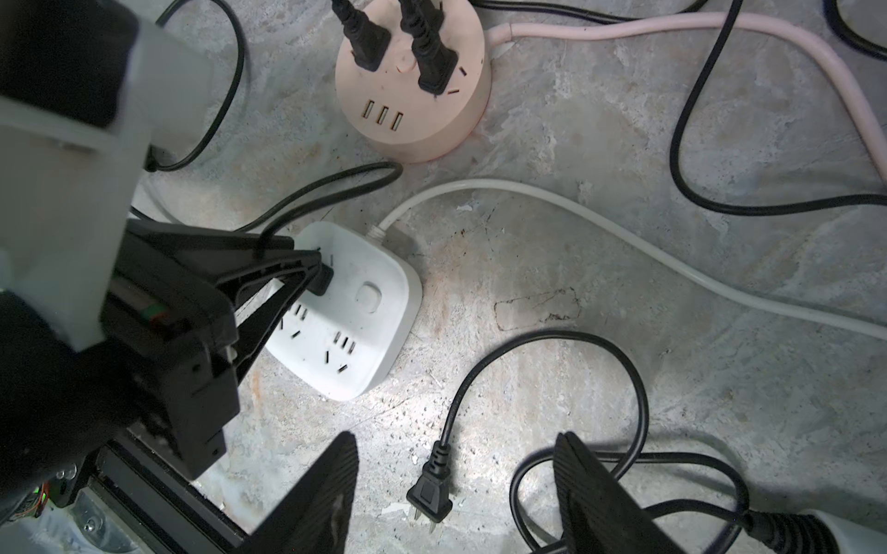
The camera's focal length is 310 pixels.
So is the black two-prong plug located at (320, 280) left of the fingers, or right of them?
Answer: left
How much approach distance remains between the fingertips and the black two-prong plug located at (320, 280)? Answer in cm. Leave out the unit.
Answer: 12.2
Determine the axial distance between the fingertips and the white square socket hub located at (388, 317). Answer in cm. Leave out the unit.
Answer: 10.5
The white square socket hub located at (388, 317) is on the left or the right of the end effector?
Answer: left
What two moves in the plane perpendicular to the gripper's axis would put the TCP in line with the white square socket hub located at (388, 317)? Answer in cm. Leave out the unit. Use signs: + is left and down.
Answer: +4.2, +2.5
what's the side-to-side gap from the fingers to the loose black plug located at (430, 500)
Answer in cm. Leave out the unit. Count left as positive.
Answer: +1.4
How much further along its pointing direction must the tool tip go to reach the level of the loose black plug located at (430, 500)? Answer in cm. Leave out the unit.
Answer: 5.5
